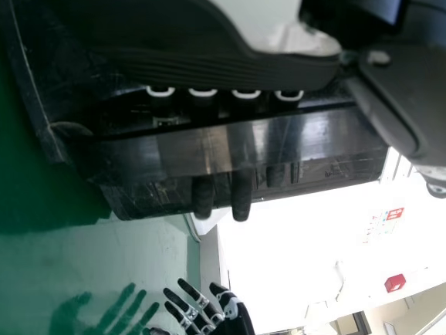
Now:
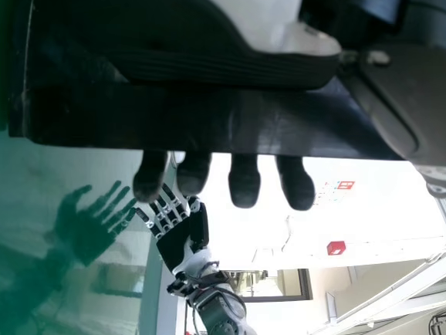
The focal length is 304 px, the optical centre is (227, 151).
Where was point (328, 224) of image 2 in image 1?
[382, 260]
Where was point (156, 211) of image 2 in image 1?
[177, 317]
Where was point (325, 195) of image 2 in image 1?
[374, 230]
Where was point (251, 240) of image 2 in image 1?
[300, 296]
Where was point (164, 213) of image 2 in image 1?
[189, 319]
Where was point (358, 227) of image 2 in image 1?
[414, 254]
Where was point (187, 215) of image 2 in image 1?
[221, 319]
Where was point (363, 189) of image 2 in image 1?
[413, 213]
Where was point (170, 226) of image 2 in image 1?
out of view
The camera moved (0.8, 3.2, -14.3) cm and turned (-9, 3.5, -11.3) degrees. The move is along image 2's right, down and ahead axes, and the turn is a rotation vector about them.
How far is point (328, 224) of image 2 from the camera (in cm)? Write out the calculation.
In image 1: (382, 260)
Lens distortion: too large to triangulate
Estimated depth ≈ 126.1 cm
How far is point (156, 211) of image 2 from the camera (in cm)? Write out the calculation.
In image 1: (177, 317)
Lens distortion: too large to triangulate
Estimated depth ≈ 49.2 cm
